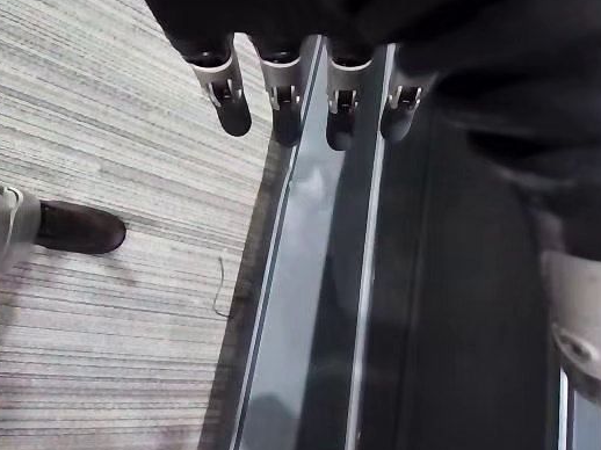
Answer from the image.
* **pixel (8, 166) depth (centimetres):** 50.6
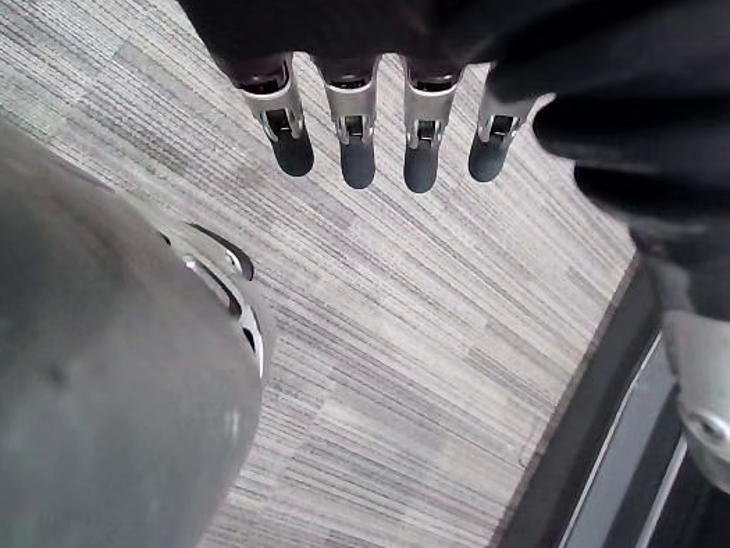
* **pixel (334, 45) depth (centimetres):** 8.1
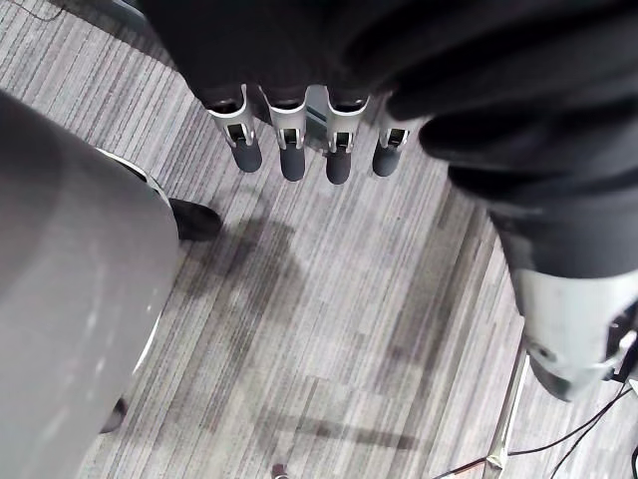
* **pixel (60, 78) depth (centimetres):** 47.7
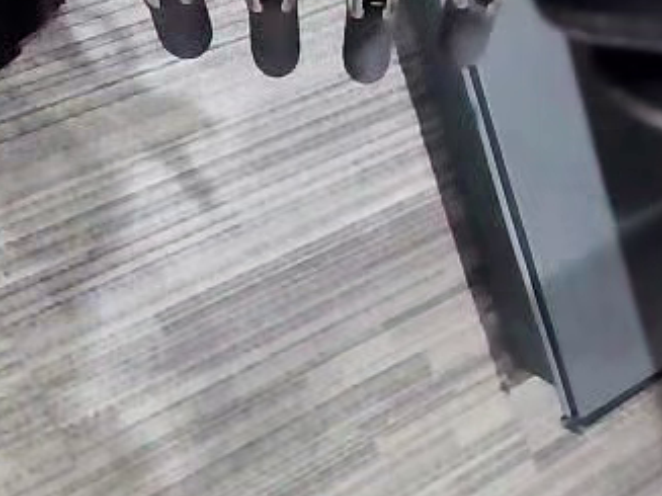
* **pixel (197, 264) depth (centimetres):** 61.6
